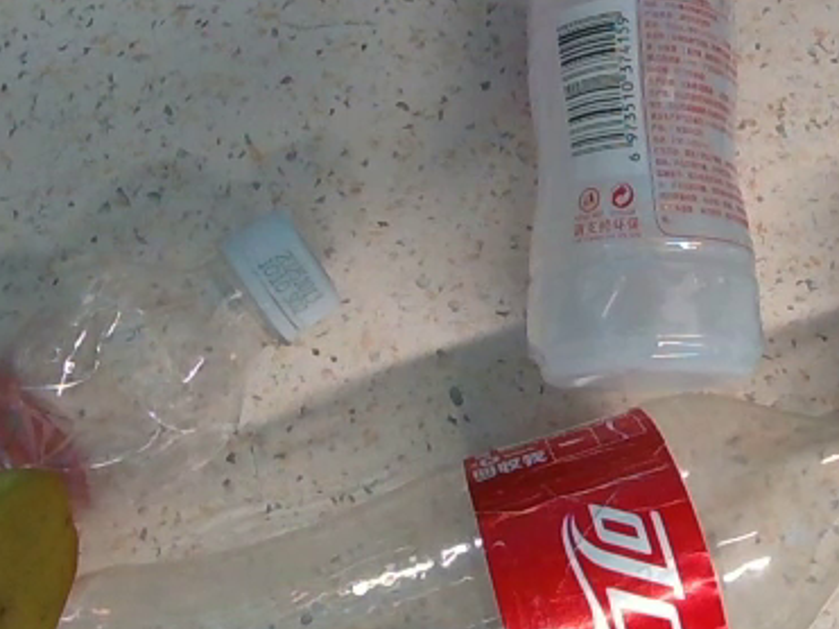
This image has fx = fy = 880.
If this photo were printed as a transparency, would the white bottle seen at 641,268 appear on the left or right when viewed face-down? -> Left.
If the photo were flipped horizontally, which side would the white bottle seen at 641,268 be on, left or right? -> Left.
